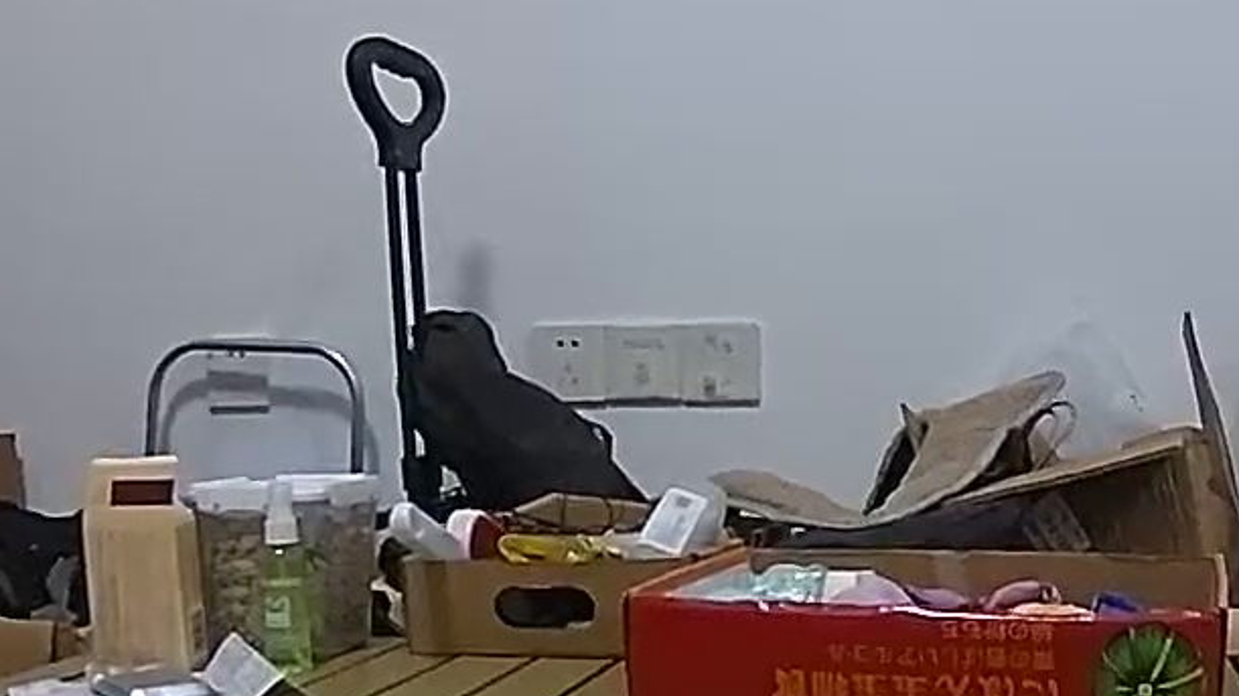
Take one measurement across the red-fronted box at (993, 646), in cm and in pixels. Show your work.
Actual span ≈ 31.7 cm
Edges: (627, 641), (1225, 650)
Span in the image = √((1225 - 627)² + (650 - 641)²) = 598 px
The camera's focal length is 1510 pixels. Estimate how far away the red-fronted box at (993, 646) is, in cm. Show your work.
Distance = focal length × actual span / span in the image = 1510 × 31.7 / 598 = 80.0 cm
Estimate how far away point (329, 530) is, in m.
1.019
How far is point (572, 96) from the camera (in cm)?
160.2
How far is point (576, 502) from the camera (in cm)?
131.5
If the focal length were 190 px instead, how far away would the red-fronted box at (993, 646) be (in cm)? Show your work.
Distance = focal length × actual span / span in the image = 190 × 31.7 / 598 = 10.1 cm
